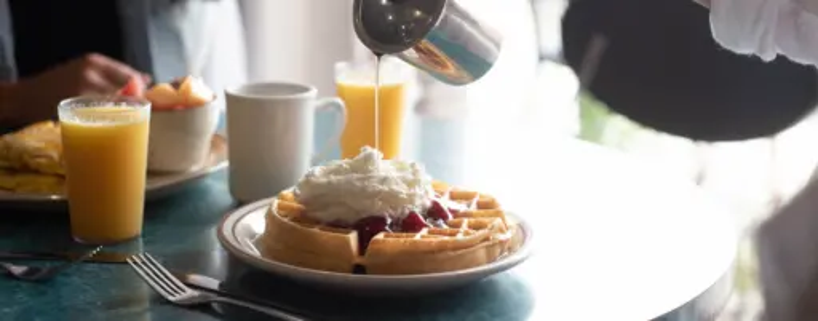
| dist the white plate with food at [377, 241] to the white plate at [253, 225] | 0.17 m |
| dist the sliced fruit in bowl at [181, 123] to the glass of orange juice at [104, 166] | 0.14 m |
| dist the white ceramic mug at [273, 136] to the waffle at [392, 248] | 0.28 m |
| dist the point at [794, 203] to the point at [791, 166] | 0.07 m |
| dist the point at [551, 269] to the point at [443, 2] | 0.25 m |
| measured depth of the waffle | 1.28 m |
